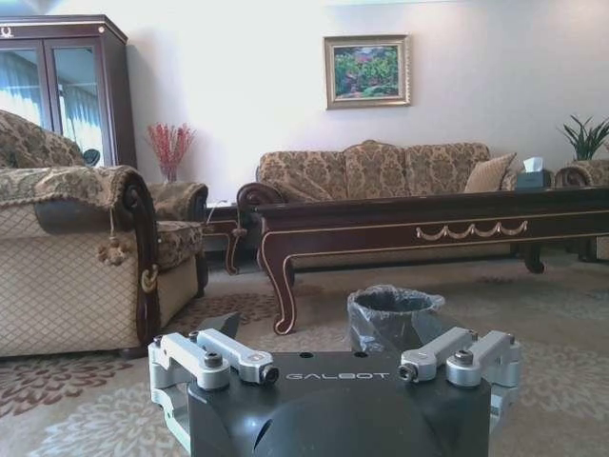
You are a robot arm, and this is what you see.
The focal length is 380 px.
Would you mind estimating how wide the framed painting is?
about 0.79 m
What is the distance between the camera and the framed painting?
about 3.45 m
